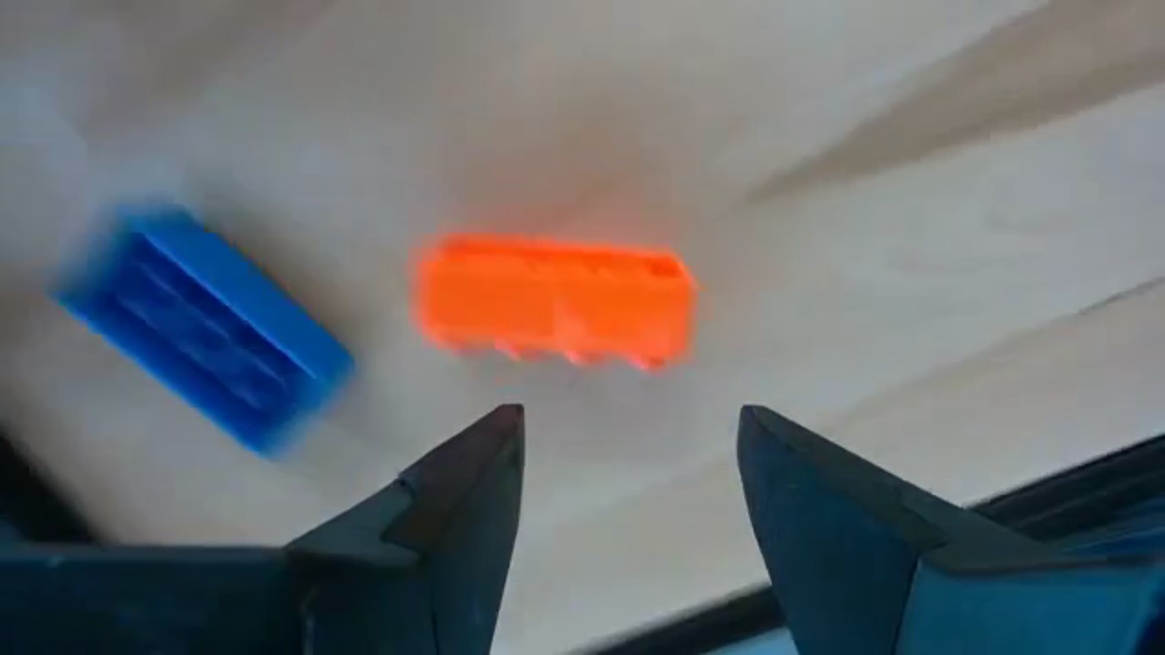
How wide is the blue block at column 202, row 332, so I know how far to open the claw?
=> 1.5 in
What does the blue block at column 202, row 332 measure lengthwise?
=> 2.5 in
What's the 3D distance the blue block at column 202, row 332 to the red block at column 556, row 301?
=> 3.8 in
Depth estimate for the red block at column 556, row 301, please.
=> 5.2 in
